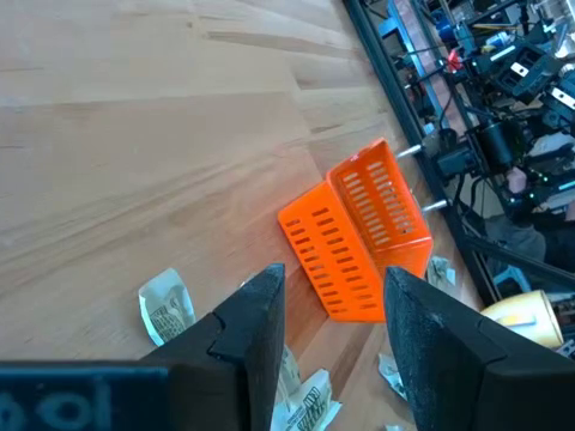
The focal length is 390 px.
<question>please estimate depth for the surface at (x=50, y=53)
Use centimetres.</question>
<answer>18.4 cm, roughly.</answer>
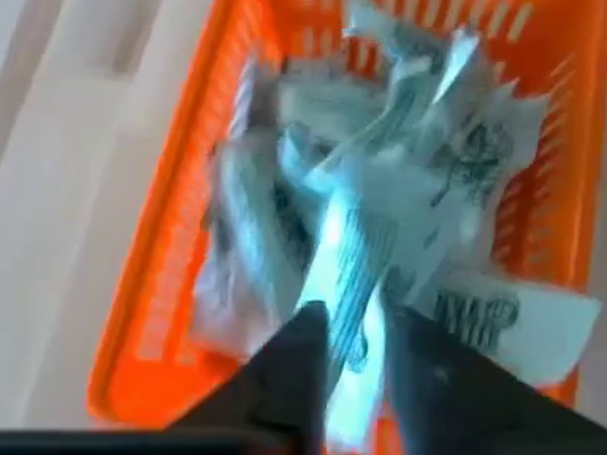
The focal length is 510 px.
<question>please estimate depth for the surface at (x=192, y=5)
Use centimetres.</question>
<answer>23.2 cm, roughly.</answer>
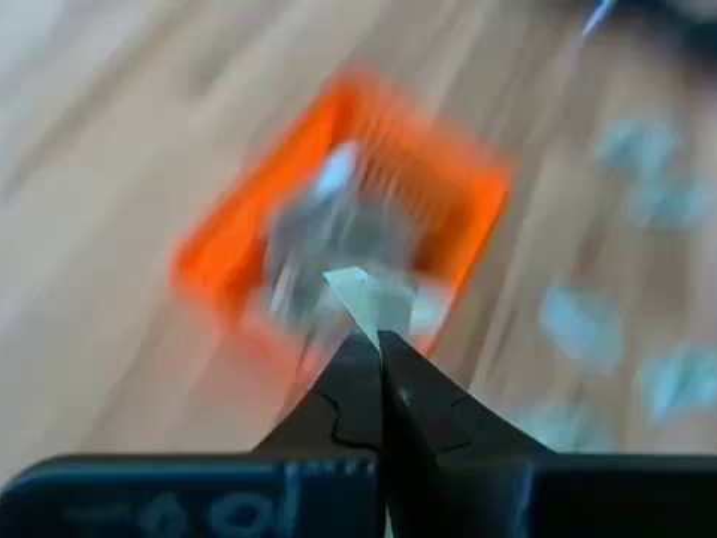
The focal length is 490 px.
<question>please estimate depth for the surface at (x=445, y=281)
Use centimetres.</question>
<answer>25.5 cm, roughly.</answer>
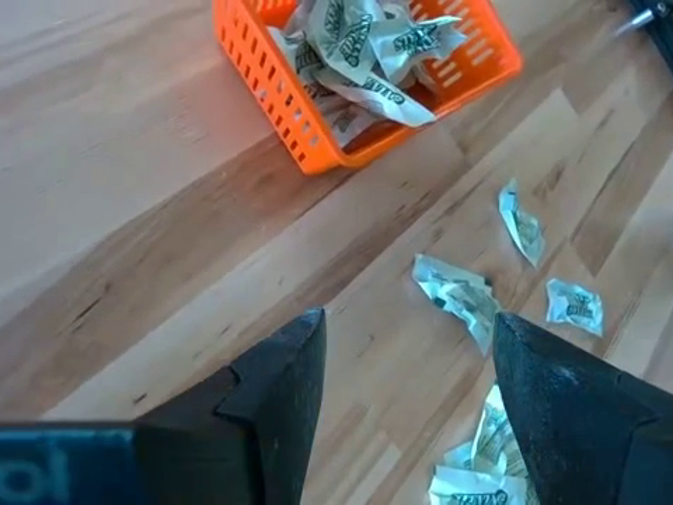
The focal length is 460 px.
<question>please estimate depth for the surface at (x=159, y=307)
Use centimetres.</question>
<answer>20.6 cm, roughly.</answer>
